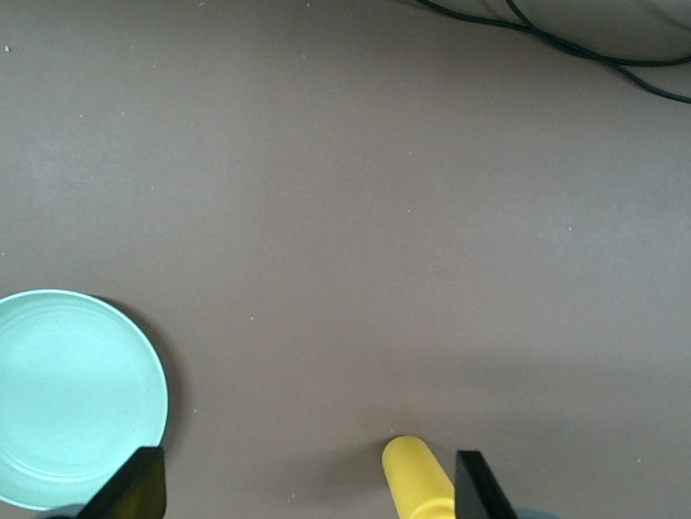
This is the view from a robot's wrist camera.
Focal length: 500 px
How far do you reckon pixel [255, 85] is from pixel [639, 428], in inches? Just the number. 19.8
From the camera, how far is pixel [316, 365], in inches? Just the number. 18.5
How far does the camera sit from pixel [92, 513], in inches? Just the number. 4.4
What depth does the camera see pixel [255, 85] at, in inches? Just the number. 18.2
How far would I have to move to get from pixel [655, 374] to pixel [217, 27] in a straight line, in inches? Just the number. 21.3
What distance is pixel [217, 27] from the camera at, in inches? Just the number. 18.1
From this vantage point, how far off is pixel [639, 428], in inches? Just the number. 19.2
From pixel [316, 365], how far is pixel [92, 513], in inches? Just the number. 14.2
